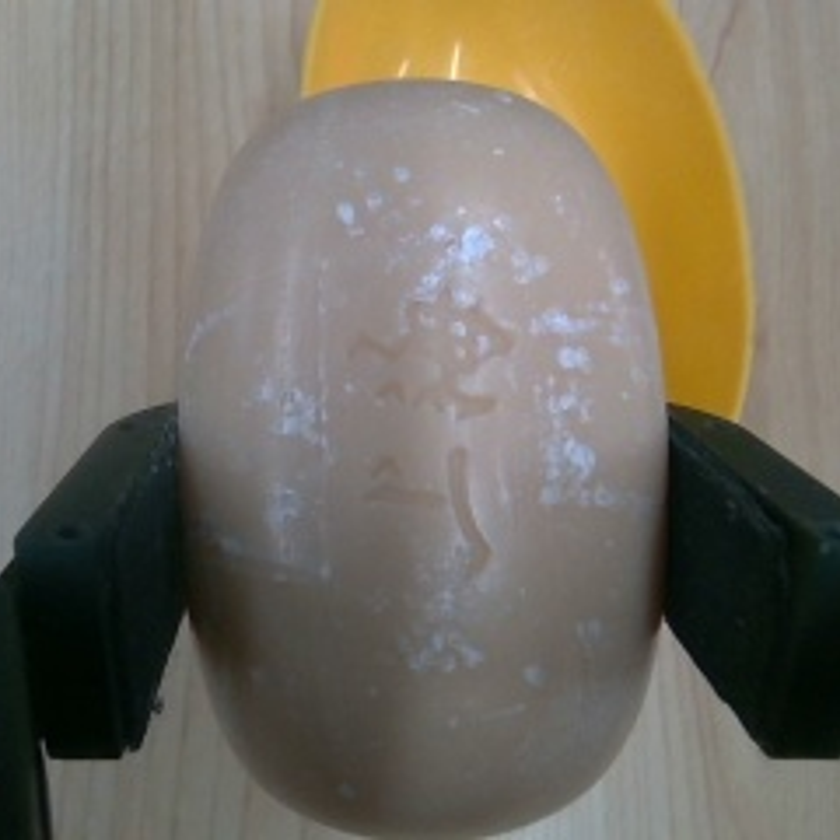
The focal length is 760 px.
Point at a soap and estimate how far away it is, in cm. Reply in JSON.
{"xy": [421, 397], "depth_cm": 7.5}
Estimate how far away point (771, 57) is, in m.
0.20
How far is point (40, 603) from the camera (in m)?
0.07
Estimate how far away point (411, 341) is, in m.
0.08
